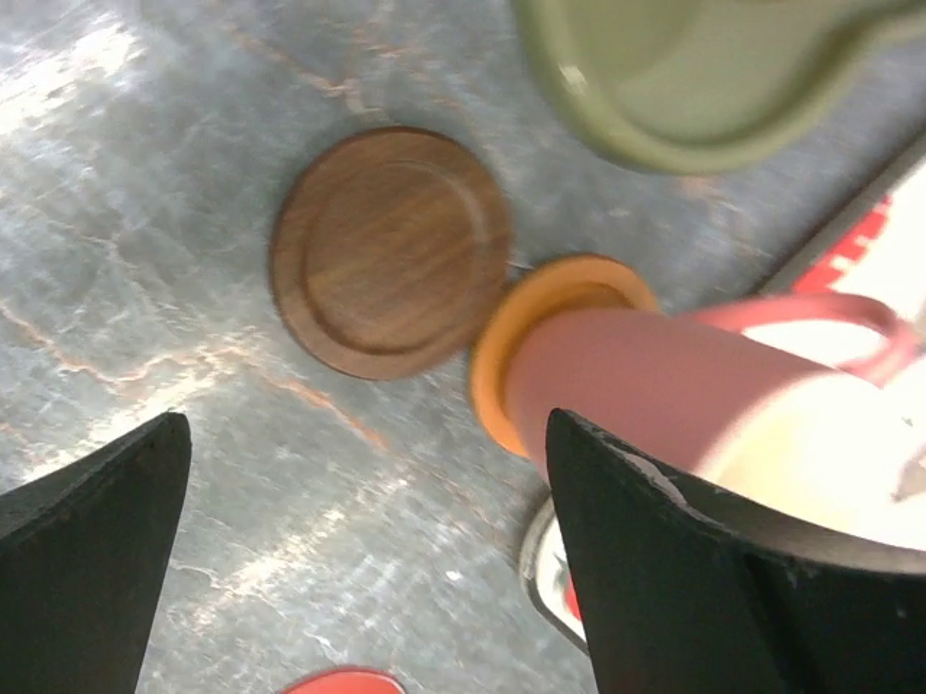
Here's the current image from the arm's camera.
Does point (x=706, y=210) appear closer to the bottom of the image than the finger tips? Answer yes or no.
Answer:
no
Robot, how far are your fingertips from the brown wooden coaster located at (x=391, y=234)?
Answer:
9.2 cm
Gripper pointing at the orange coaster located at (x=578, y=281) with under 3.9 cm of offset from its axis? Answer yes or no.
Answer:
no
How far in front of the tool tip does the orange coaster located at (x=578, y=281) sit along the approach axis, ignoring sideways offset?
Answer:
9.6 cm
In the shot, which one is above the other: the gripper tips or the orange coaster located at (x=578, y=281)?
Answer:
the orange coaster located at (x=578, y=281)
